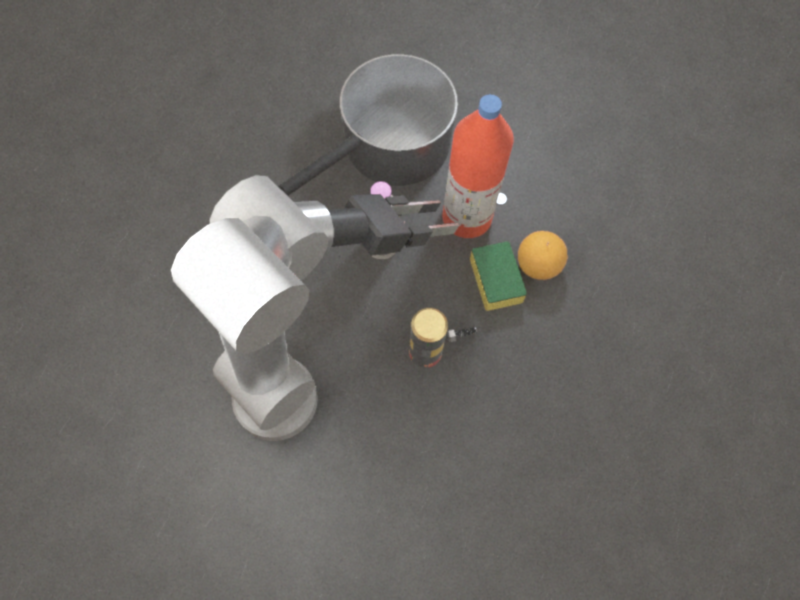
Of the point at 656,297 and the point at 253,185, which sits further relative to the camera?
the point at 656,297

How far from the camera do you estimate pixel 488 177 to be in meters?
1.063

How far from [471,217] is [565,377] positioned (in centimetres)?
30.1

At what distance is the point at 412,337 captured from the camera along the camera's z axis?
3.471ft

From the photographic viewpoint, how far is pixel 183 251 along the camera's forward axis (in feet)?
2.373

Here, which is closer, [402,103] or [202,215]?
[202,215]

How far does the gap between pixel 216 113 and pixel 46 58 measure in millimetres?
363

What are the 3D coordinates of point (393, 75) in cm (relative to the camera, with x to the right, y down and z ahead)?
(-1.2, -40.8, 129.2)

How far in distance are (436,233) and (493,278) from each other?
169 millimetres

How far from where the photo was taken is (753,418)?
3.692ft

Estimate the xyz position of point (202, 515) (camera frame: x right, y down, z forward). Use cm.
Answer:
(-29.3, 32.0, 105.6)

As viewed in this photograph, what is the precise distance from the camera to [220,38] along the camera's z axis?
1.403 metres

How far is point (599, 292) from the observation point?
1.205 meters

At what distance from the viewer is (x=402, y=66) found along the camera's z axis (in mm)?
1271

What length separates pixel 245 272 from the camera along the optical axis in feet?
2.323

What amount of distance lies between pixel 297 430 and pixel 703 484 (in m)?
0.624

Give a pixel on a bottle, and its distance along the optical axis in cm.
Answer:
[477,168], 104.0 cm

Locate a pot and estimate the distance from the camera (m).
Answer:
[391,119], 1.330 m

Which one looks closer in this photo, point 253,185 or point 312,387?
point 253,185
